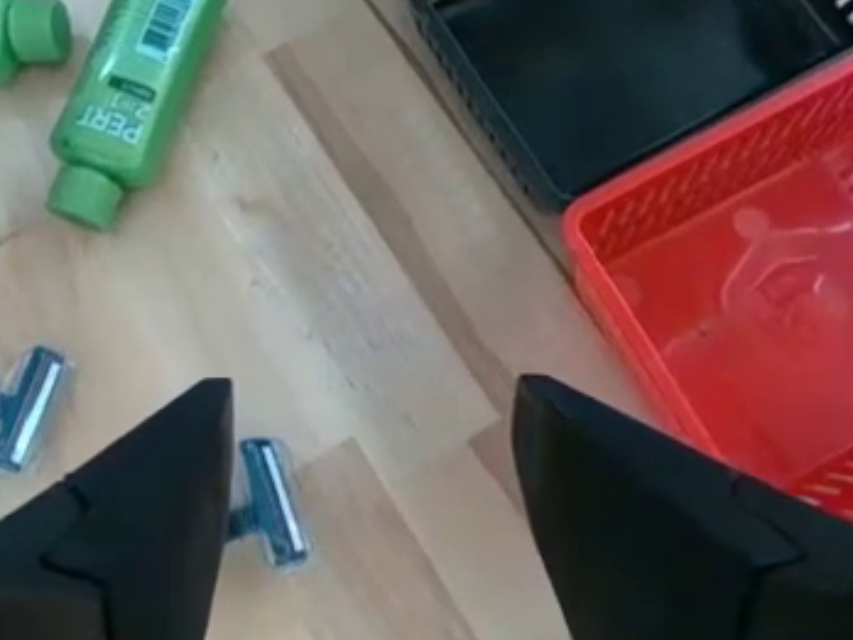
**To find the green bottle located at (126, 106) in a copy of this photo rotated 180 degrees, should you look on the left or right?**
right

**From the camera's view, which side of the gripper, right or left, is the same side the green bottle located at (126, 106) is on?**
left

